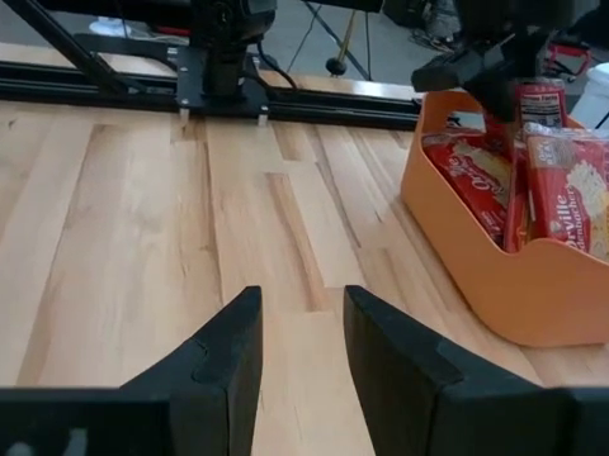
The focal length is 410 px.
the depth at the orange basket at <546, 293>? Approximately 300mm.
Please tell me the depth of the red popcorn bag at <577, 214> as seen from the camera. About 339mm.
The orange basket at <546, 293>, left of the hand or right of it? Right, that's it.
How far across, left or right, is the red popcorn bag at <577, 214> from the jaws? Roughly 247mm to the right.
